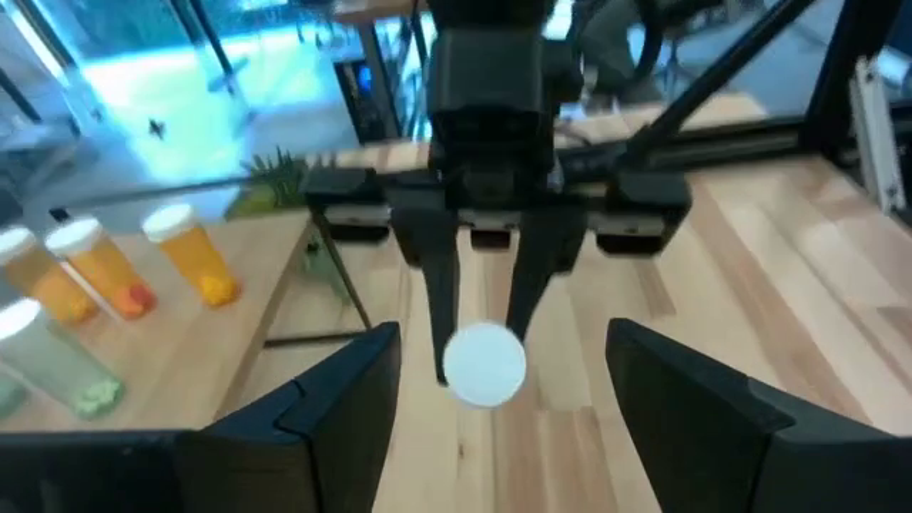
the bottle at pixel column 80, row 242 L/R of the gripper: Left
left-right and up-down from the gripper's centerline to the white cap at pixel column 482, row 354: 3 millimetres left and 25 millimetres down
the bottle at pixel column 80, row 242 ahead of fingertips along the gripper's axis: 135 millimetres
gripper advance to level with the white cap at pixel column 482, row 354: 35 millimetres
